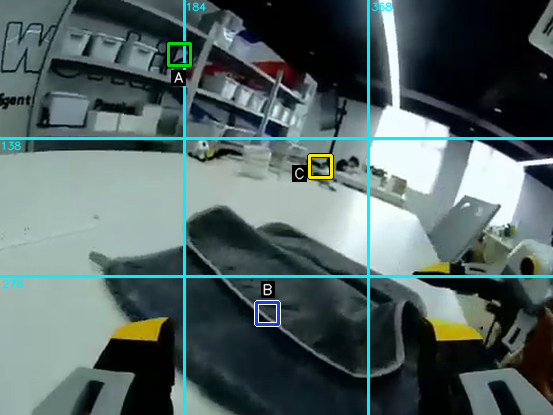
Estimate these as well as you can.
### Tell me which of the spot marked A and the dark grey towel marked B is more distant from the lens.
the spot marked A

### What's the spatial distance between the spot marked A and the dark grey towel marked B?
about 10.6 feet

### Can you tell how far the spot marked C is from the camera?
about 6.1 feet

